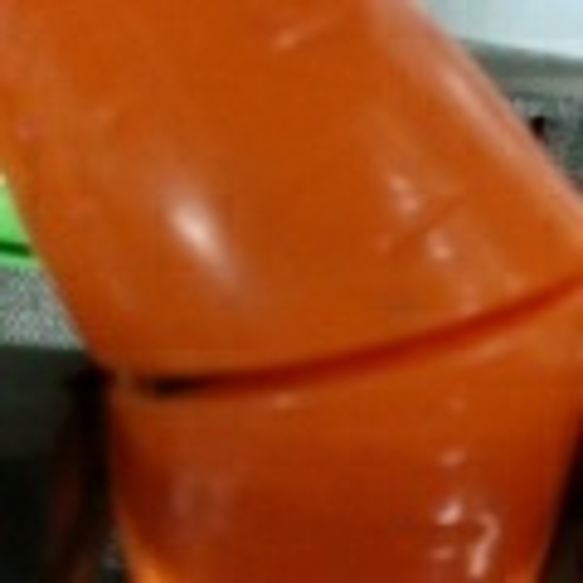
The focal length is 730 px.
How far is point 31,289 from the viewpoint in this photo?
0.528 feet
